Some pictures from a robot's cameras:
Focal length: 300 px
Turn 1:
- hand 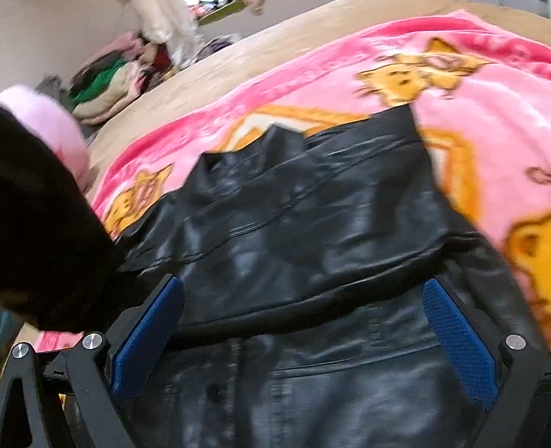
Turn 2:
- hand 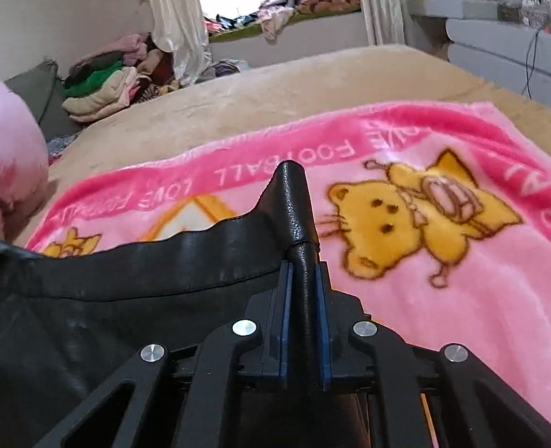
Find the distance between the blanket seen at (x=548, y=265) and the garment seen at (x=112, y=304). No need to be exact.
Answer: 37 centimeters
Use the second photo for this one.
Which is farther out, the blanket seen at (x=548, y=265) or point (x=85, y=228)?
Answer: point (x=85, y=228)
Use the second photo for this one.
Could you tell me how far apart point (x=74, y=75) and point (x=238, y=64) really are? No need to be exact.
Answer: 131 centimeters
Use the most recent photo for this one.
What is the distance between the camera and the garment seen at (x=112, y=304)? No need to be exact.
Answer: 21 centimeters
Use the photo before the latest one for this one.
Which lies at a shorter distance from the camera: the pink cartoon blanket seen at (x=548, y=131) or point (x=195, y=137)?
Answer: the pink cartoon blanket seen at (x=548, y=131)
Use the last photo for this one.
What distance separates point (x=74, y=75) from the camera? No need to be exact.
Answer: 151 centimeters
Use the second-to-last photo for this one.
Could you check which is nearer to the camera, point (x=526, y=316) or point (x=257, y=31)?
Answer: point (x=526, y=316)
